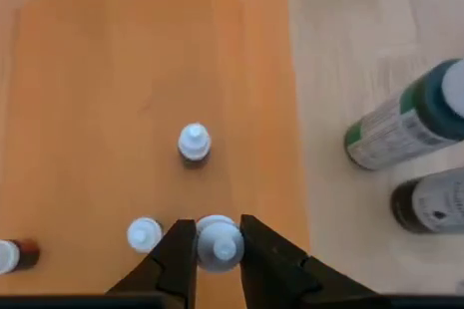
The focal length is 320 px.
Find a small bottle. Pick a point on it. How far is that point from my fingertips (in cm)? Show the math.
Where the fingertips would meet: pixel (217, 227), depth ≈ 10.9 cm
Small bottle: pixel (2, 256), depth ≈ 17.1 cm
Forward = object depth − fingertip depth = 17.1 − 10.9 = 6.2 cm
Right of the fingertips ≈ -10.9 cm
Down from the fingertips ≈ 2.7 cm
Distance = √(forward² + right² + down²) = √(6.2² + (-10.9)² + 2.7²) = 12.8 cm
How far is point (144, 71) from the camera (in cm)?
22.2
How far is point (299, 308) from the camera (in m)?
0.058
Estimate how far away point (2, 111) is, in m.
0.218
